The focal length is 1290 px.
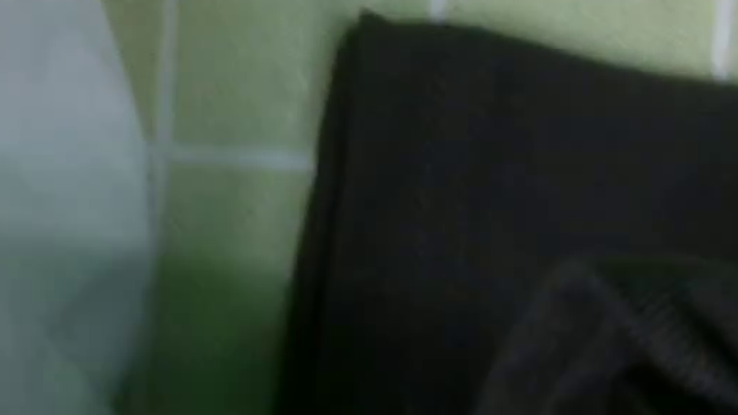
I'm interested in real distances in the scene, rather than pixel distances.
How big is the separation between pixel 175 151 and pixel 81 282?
0.119 ft

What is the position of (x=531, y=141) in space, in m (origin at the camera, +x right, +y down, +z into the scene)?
(0.025, -0.010, 0.204)

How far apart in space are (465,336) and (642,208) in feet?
0.11

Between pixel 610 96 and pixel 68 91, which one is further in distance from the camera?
pixel 610 96

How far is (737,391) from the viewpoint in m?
0.10

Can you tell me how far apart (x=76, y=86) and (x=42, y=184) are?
1.6 centimetres

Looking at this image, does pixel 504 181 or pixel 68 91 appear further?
pixel 504 181

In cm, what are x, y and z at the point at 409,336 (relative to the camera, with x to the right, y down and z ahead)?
(0.6, 2.0, 19.9)

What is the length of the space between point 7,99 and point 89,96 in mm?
14

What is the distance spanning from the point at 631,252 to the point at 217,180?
0.216 feet

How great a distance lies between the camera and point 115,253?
168mm

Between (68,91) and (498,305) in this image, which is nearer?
(68,91)

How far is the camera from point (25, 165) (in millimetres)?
159

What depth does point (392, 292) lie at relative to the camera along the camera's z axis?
0.20 metres

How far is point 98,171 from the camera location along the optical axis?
0.17m

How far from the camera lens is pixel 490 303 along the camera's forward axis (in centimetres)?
20.3

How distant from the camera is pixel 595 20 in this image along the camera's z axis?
0.677 ft

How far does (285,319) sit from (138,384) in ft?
0.08

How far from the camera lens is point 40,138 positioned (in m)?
0.16

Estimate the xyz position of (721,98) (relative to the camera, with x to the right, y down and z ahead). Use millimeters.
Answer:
(55, -17, 211)

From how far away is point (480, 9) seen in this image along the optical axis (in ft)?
0.66
